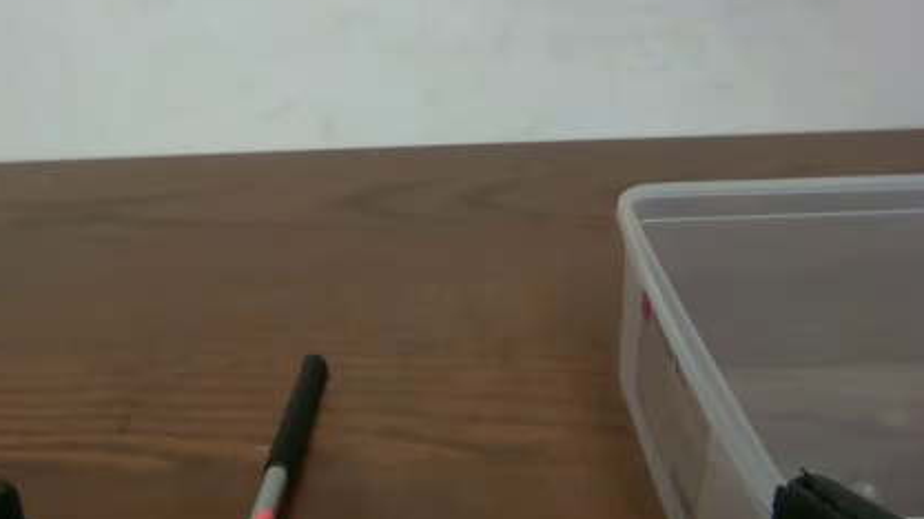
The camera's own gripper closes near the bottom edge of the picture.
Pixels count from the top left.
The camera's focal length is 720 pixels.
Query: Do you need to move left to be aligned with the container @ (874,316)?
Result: no
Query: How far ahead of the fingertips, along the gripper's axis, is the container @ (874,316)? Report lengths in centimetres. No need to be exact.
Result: approx. 23 cm
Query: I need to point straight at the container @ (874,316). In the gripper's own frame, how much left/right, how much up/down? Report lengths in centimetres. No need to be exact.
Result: right: 23 cm; down: 11 cm
